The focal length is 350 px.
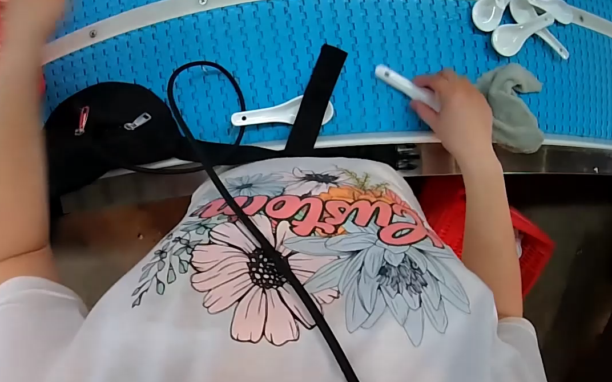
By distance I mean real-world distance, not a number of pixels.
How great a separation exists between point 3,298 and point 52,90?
36.3 cm

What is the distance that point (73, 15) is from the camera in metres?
0.387

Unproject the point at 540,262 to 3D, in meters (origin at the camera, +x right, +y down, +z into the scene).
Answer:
(0.828, 0.200, 1.003)

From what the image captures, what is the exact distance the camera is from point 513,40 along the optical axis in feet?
1.303

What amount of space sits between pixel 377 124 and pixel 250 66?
17.9 cm

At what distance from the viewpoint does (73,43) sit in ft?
1.300

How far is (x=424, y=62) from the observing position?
43.4 cm

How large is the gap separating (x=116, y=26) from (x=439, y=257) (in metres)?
0.472

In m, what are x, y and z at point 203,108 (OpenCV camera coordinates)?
(-0.130, -0.111, 0.441)

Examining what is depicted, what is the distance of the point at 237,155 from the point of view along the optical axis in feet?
1.334

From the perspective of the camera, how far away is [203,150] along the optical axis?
418 millimetres

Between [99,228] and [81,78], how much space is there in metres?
0.984

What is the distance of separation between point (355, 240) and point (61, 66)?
480 mm

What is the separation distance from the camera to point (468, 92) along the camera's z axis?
0.370m

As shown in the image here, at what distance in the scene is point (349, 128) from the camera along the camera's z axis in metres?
0.459

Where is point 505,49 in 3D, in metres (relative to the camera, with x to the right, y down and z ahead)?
(0.279, -0.201, 0.397)

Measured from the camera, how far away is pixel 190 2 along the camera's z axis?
39.5 cm
